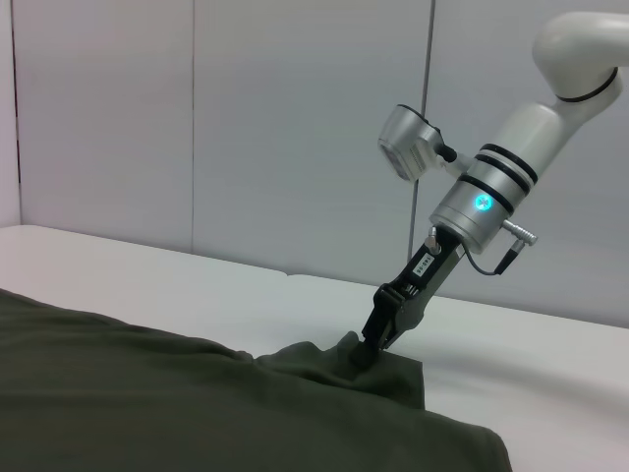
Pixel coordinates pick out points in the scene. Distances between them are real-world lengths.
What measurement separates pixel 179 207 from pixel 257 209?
14.8cm

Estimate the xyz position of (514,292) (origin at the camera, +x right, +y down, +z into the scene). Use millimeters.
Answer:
(283, 72, 826)

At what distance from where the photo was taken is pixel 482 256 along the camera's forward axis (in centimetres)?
83.6

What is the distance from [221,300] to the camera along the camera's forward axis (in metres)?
0.792

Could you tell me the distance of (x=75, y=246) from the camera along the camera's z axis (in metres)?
1.021

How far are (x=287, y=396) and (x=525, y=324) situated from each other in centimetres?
38.1

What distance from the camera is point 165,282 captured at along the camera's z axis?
0.855 meters

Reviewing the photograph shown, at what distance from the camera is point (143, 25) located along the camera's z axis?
3.197 feet

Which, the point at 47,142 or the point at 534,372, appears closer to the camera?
the point at 534,372

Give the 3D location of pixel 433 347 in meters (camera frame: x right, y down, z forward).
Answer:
(0.141, 0.120, 0.670)

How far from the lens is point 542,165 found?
536mm

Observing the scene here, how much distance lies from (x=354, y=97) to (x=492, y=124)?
19.7cm

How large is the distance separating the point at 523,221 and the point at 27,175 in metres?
0.874

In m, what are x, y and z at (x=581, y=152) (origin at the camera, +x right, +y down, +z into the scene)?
(0.346, -0.110, 0.766)

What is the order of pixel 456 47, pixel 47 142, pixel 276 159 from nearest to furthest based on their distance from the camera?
pixel 456 47, pixel 276 159, pixel 47 142

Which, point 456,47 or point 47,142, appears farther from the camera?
point 47,142

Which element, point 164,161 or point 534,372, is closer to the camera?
point 534,372

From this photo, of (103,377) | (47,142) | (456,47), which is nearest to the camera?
(103,377)

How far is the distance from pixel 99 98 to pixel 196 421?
2.380 feet

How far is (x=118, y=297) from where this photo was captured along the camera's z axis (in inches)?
30.70

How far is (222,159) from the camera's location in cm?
96.7

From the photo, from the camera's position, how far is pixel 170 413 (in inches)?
19.38

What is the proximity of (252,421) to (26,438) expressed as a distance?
0.168 m
